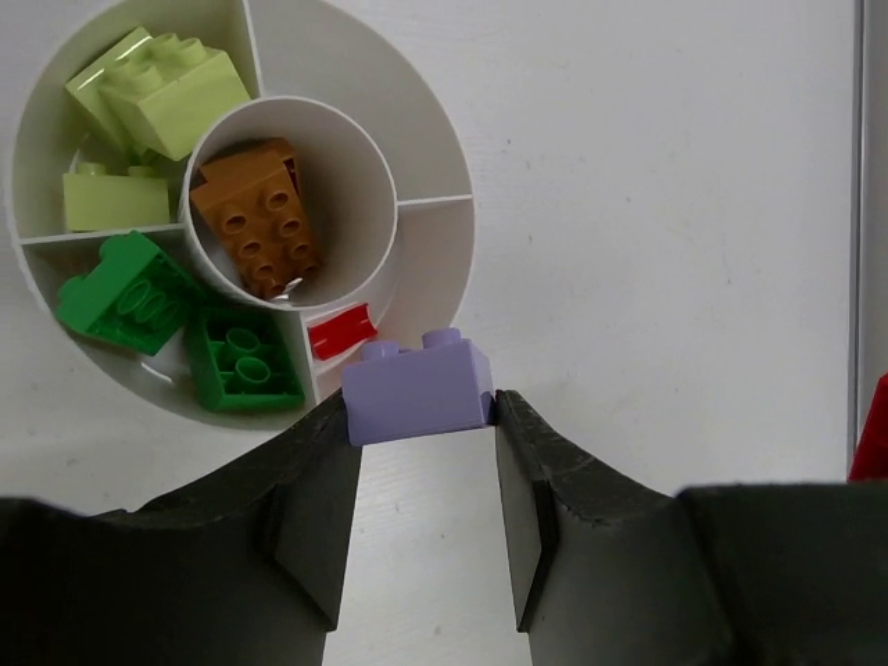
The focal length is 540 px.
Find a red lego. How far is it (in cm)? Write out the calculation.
Pixel: (335, 336)
Edges: (334, 316), (348, 347)
Size in the image = sqrt((348 - 334)^2 + (347 - 316)^2) = 34 px
True size ≈ 1.5 cm
Depth = focal length * true size / size in the image = 540 * 1.5 / 34 = 23.8 cm
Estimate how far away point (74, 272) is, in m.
0.17
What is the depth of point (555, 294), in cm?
35.2
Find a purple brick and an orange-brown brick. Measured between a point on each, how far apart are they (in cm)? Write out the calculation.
Purple brick: pixel (403, 394), depth ≈ 12.6 cm
Orange-brown brick: pixel (251, 207), depth ≈ 18.3 cm
Difference in the image plane ≈ 8.0 cm
Depth difference = 18.3 - 12.6 = 5.7 cm
Straight-line distance = sqrt(difference in the image plane^2 + depth difference^2) = sqrt(8.0^2 + 5.7^2) = 9.8 cm
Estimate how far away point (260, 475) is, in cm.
8.7
